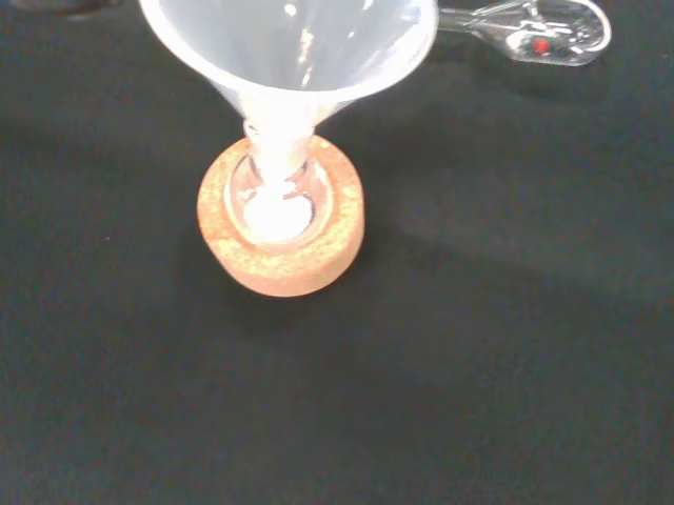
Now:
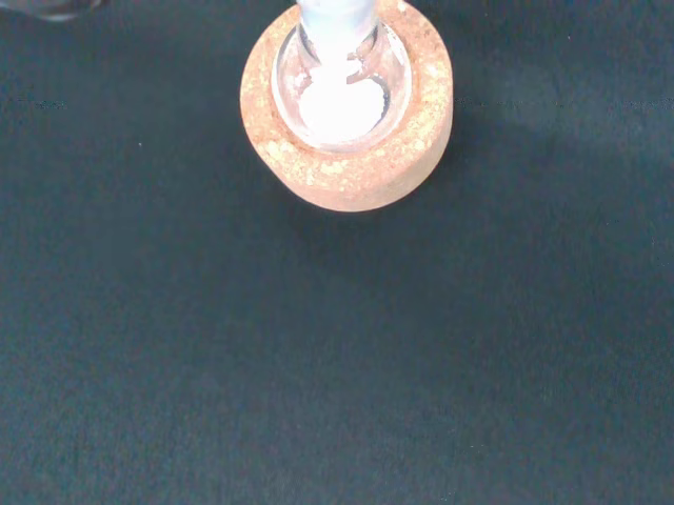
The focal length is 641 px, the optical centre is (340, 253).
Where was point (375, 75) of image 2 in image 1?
[305, 193]
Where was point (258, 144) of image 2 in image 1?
[211, 241]
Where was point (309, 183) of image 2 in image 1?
[251, 272]
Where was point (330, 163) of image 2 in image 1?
[268, 257]
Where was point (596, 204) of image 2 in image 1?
[469, 295]
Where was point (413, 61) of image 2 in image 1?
[333, 184]
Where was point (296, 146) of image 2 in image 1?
[242, 244]
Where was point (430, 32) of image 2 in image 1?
[346, 163]
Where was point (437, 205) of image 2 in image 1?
[351, 293]
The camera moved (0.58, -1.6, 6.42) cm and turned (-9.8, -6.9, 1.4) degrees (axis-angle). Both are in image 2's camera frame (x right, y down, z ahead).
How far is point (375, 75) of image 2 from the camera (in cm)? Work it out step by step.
Match in image 1: (305, 193)
Lens distortion: small
Corrected for the turn = (305, 193) rotated by (9.8, 6.9, -1.4) degrees = (380, 79)
Shift in x = 380 - 375 = 5 px, too small to triangulate
Depth: about 22.1 cm
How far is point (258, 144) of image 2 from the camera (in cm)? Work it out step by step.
Match in image 1: (211, 241)
Lens distortion: small
Corrected for the turn = (211, 241) rotated by (9.8, 6.9, -1.4) degrees = (287, 133)
Shift in x = 287 - 258 = 29 px
Pixels from centre = 287 - 340 = -53 px
Depth = (focal length * move right - pixels from centre * move ahead) / shift = (641 * 0.58 - (-53) * 6.42) / 29 = (371.78 - (-340.26)) / 29 = 712.04 / 29 = 24.6 cm
